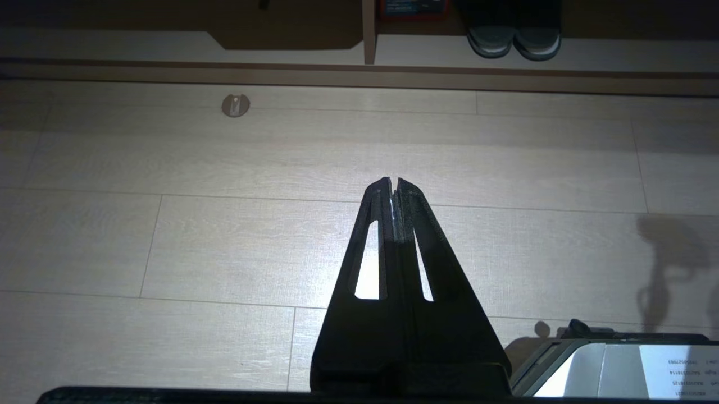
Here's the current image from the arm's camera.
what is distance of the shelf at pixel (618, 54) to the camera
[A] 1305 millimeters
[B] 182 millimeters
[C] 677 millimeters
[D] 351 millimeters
[C] 677 millimeters
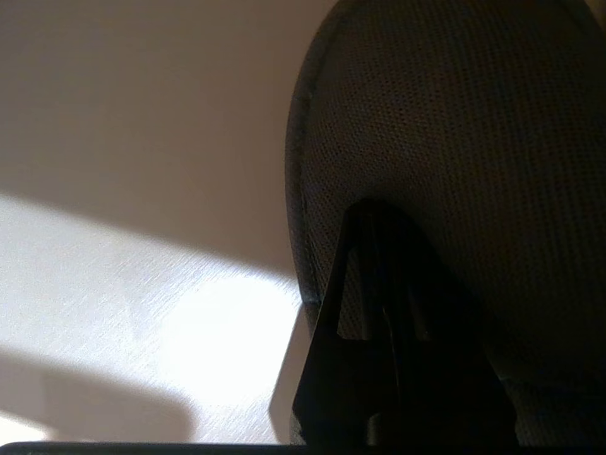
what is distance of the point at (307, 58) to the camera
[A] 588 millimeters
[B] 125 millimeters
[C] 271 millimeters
[B] 125 millimeters
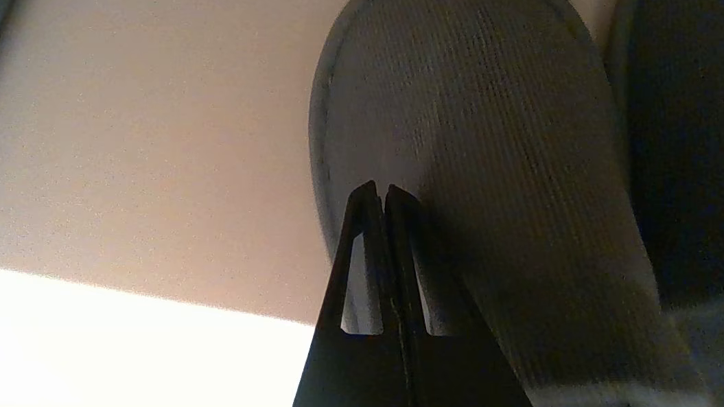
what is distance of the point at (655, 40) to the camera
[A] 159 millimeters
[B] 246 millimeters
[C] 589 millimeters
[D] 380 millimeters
[A] 159 millimeters
